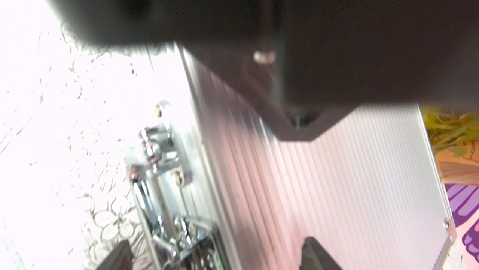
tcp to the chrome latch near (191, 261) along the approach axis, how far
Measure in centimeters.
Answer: 0.5 cm.
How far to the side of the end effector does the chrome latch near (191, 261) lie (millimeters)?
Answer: Left: 12 mm.
